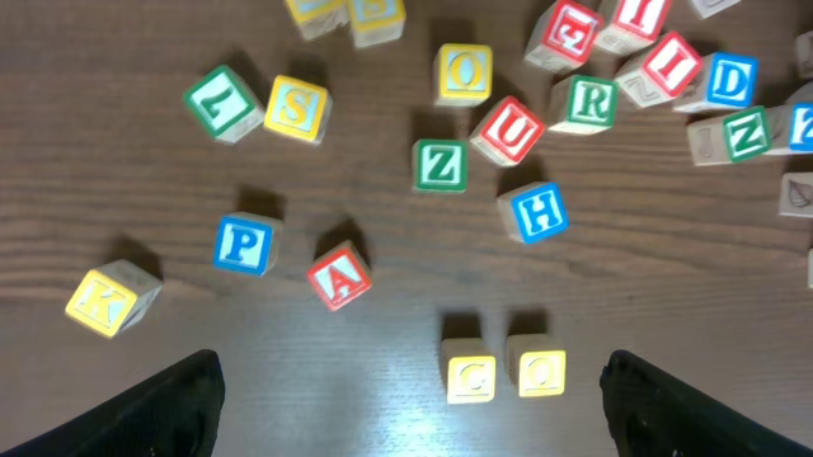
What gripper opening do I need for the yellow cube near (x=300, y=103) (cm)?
3.3 centimeters

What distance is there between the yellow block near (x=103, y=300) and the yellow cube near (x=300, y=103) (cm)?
15.9 centimeters

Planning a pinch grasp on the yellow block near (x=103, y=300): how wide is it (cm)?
3.1 centimeters

